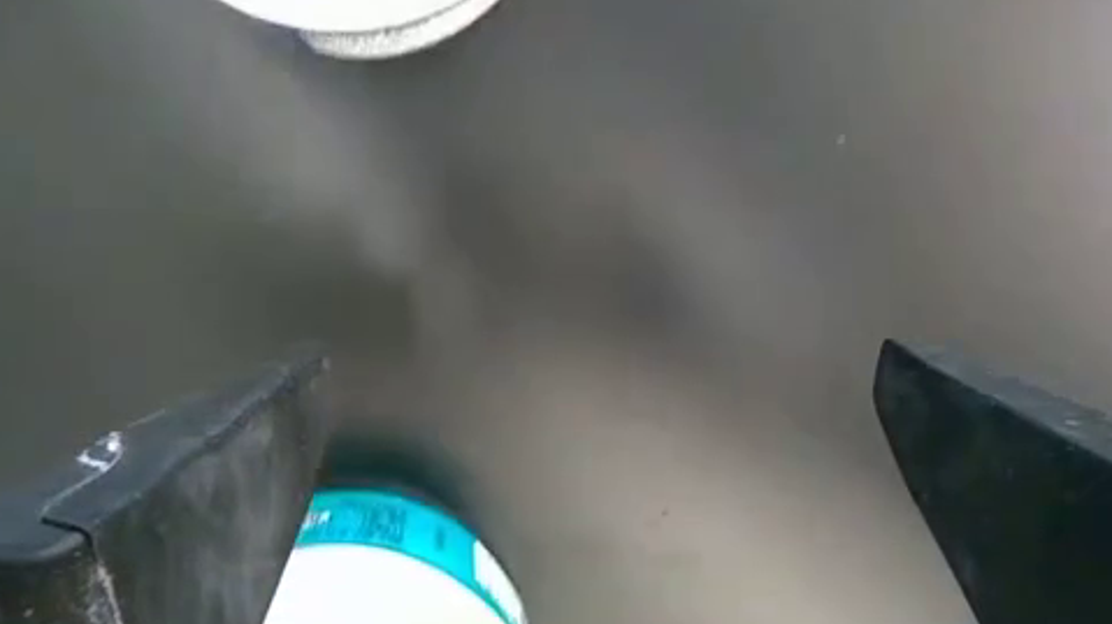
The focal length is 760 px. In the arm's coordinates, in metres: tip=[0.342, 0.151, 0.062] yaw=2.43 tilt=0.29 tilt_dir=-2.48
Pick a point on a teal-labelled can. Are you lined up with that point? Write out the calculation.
Teal-labelled can: pixel (393, 585)
Spot straight below the gripper: (581, 312)
Offset right in the image ≈ -0.037 m
Offset up in the image ≈ -0.045 m
Image right, in the arm's axes = (cos(yaw), sin(yaw)) = (cos(2.43), sin(2.43)) = (-0.757, 0.653)
Image up, in the arm's axes = (-sin(yaw), cos(yaw)) = (-0.653, -0.757)
Move = offset right * image right + offset up * image up = -0.037 * (-0.757, 0.653) + (-0.045) * (-0.653, -0.757) = (0.057, 0.010) m
Target = tip + move = (0.342, 0.151) + (0.057, 0.010) = (0.399, 0.161) m
Distance to move = sqrt(0.057^2 + 0.010^2) = 0.058 m
Lined up (within 0.02 m)? 0.058 >= 0.02, so no
